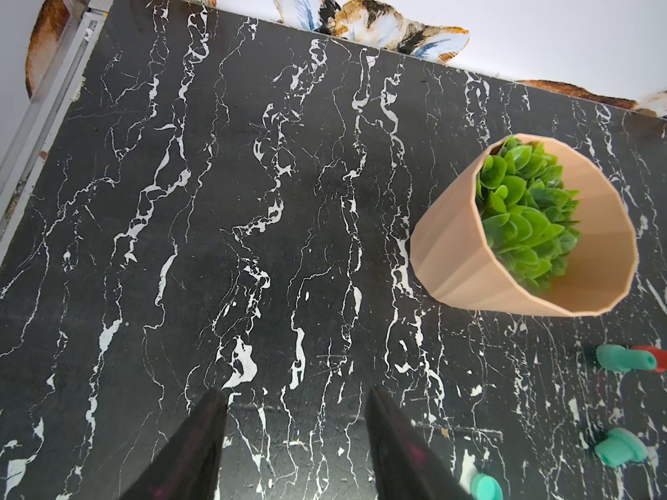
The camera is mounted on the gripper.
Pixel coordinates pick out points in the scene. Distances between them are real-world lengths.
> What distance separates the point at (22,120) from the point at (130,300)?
27.4 centimeters
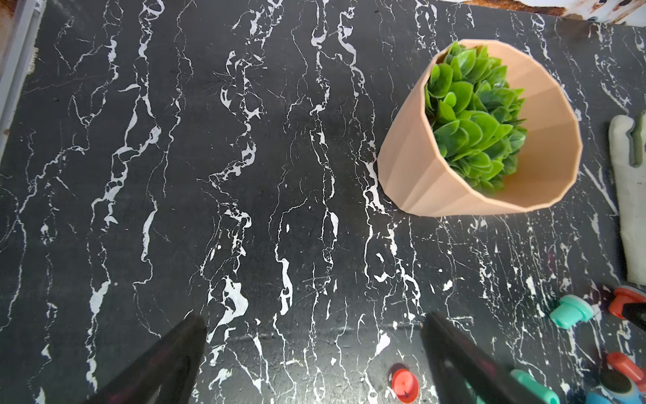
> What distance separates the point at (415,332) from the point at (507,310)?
11.9 centimeters
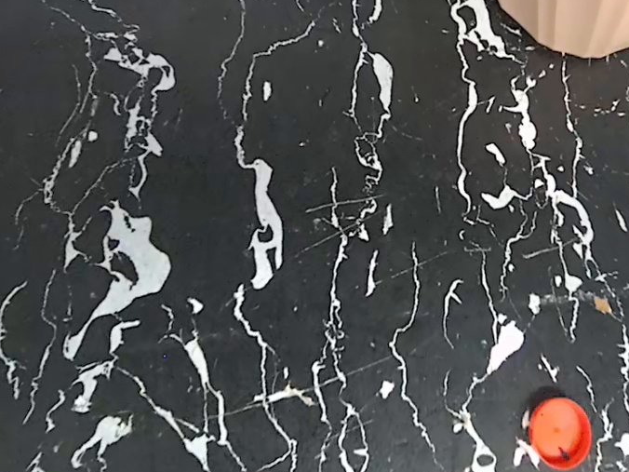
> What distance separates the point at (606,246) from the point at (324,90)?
14.8 centimeters
